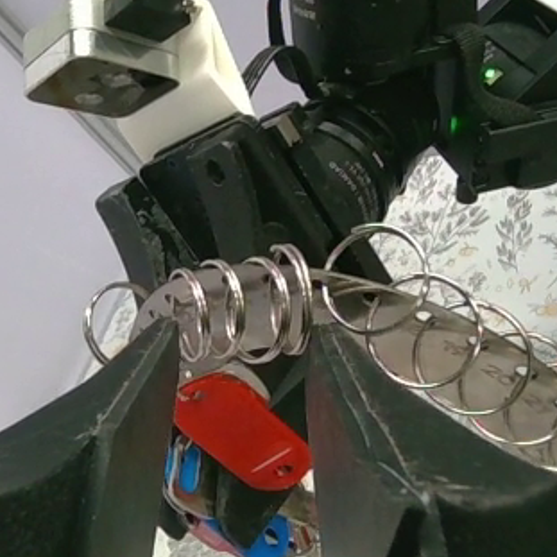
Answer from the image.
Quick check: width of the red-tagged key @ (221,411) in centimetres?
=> 2.0cm
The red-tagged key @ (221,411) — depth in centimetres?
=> 18.6cm
